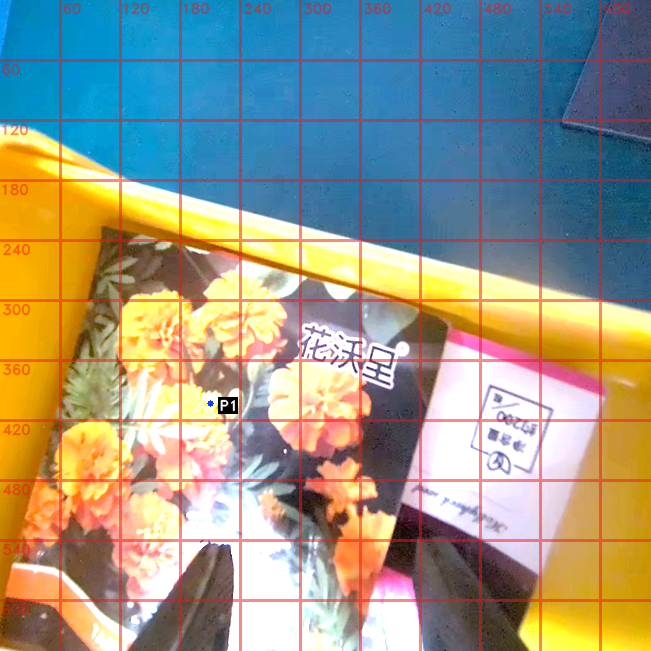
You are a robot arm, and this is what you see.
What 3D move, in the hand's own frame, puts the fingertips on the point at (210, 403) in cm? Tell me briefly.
3.1cm left, 2.7cm up and 2.6cm forward to get there.

